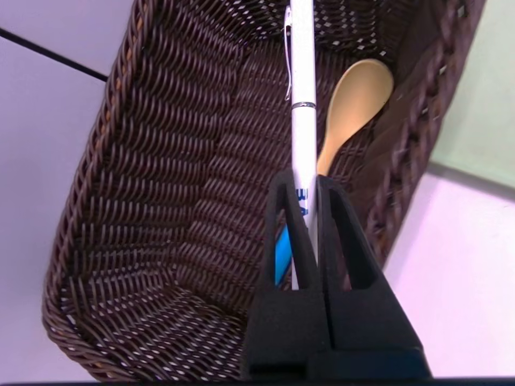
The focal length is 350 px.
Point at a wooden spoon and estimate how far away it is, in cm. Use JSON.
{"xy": [356, 102], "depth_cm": 24.4}
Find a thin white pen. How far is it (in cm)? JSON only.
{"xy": [302, 96], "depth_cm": 13.6}
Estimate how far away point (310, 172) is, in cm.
13.6
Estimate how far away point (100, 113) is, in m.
0.223
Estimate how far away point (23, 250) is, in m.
0.222
